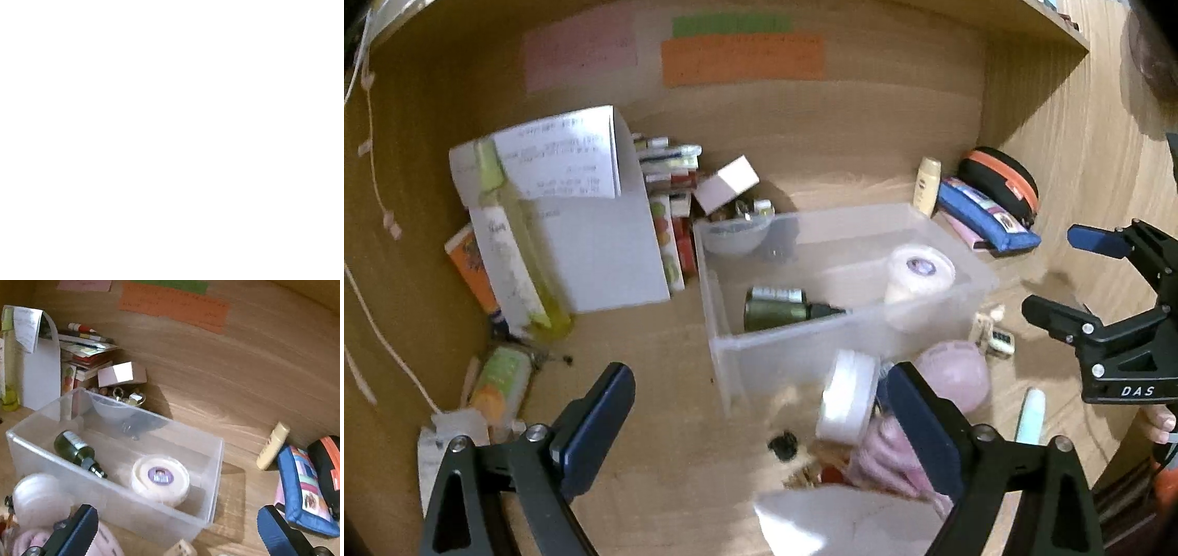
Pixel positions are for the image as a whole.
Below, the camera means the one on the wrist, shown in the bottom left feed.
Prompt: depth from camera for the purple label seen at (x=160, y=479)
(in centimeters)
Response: 21.6 centimeters.

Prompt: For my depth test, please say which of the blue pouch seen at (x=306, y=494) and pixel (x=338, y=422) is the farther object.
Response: Pixel (x=338, y=422).

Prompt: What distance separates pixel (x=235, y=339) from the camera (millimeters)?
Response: 349 millimeters.

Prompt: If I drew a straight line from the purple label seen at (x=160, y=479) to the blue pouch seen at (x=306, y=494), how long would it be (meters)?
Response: 0.218 meters.

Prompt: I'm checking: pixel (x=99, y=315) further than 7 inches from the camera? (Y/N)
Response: Y.

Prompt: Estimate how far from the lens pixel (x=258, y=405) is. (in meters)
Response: 0.383 meters.

